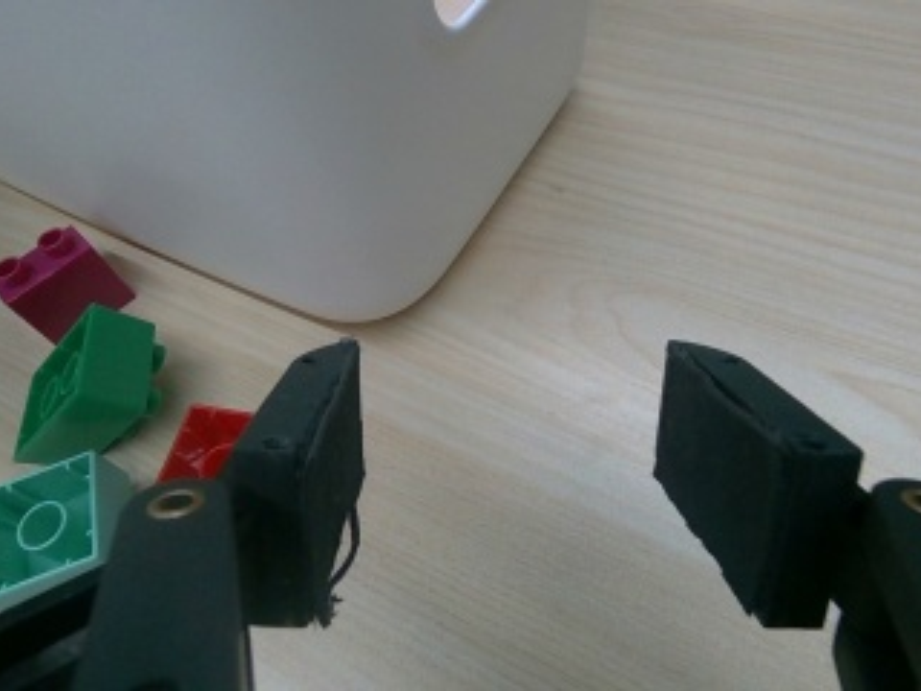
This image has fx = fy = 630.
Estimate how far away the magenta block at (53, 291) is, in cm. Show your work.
Actual size ≈ 3.1 cm
Edges: (24, 318), (96, 252)
Size in pixels = √((96 - 24)² + (318 - 252)²) = 98 px
Distance = focal length × actual size / size in pixels = 630 × 3.1 / 98 = 19.9 cm
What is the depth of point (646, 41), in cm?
28.1
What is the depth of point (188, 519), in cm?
6.4
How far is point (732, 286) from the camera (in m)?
0.20
